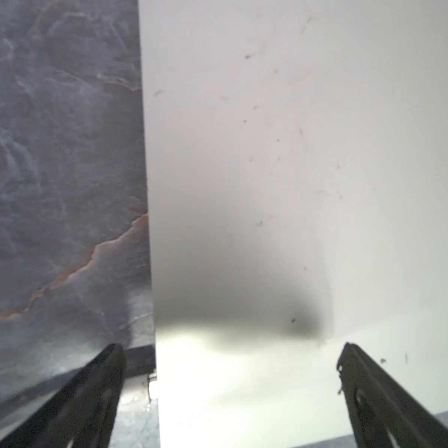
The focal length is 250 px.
In the end effector's frame, the silver laptop at <335, 155>'s up/down displacement from the approach line is 0.07 metres up.
The forward distance from the fingertips along the gripper's axis to the silver laptop at <335, 155> is 0.04 metres.
The sideways correction needed to align the end effector with the silver laptop at <335, 155> is 0.04 metres right.
